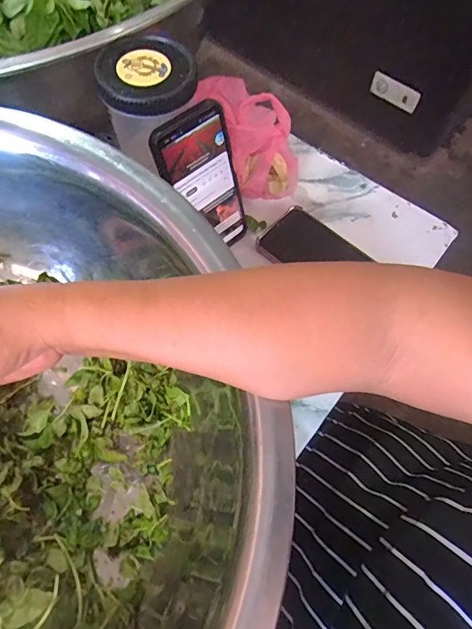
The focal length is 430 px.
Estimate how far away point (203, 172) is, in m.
0.45
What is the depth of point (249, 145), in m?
0.47
